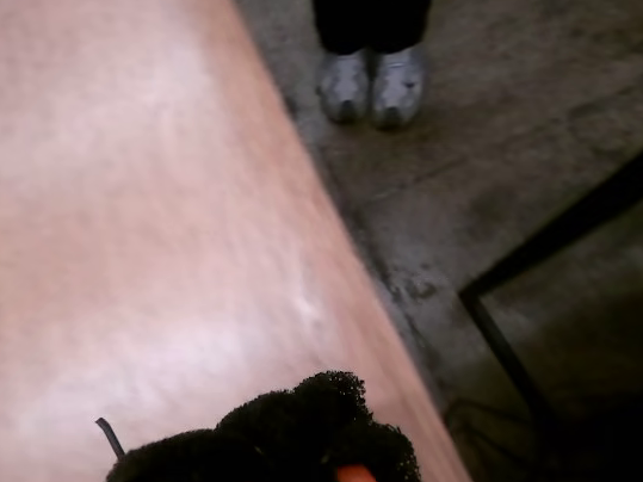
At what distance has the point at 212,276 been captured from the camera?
0.128m

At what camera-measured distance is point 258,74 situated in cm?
15.0

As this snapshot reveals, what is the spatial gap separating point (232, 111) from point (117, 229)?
5.9cm

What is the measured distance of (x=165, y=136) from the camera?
5.69 inches

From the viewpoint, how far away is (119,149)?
0.478ft

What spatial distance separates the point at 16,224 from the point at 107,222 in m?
0.039

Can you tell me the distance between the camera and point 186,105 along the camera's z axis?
0.148 meters

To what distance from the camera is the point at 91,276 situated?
5.18 inches

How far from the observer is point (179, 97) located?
14.9 cm

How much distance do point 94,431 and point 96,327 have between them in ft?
0.105

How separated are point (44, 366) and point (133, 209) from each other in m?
0.060

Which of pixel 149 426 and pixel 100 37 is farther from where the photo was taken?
pixel 100 37

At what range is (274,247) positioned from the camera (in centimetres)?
12.9

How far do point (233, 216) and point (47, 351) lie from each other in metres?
0.077

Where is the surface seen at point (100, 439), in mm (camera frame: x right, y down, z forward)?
(-67, 60, 114)

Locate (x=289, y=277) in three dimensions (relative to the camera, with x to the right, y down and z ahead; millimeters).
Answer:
(-10, 11, 125)

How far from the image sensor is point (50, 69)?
16.1 cm

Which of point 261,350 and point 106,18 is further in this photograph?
point 106,18

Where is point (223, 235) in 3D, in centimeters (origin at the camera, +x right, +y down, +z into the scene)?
(-3.2, -0.2, 13.1)

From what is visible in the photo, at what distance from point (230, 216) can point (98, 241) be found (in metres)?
0.049
